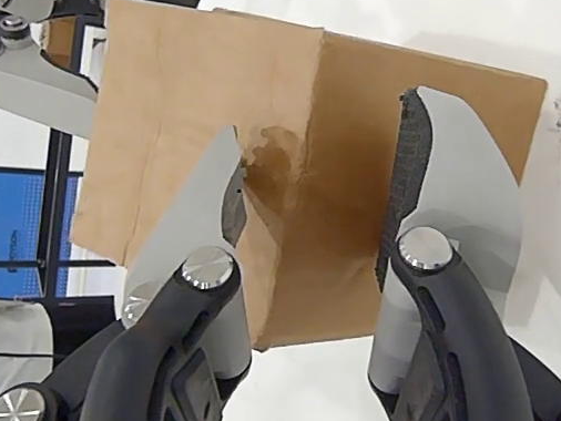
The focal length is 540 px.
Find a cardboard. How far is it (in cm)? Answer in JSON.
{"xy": [170, 112], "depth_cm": 15.4}
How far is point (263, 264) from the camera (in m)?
0.130
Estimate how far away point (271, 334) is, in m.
0.131
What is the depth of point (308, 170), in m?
0.124
